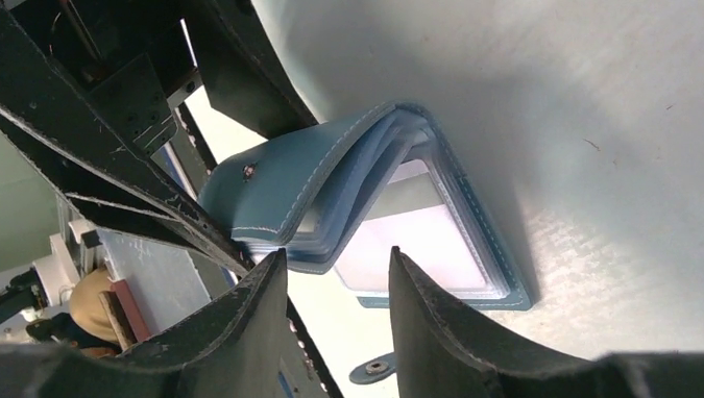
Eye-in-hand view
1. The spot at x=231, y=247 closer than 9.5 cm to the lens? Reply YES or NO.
NO
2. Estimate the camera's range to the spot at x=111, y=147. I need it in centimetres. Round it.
Around 15 cm
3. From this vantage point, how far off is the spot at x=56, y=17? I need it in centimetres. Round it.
Around 15 cm
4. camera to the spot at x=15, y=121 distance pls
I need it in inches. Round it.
Around 5 in
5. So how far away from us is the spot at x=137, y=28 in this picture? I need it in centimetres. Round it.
Around 17 cm
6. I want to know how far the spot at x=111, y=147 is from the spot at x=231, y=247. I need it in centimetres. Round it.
Around 5 cm
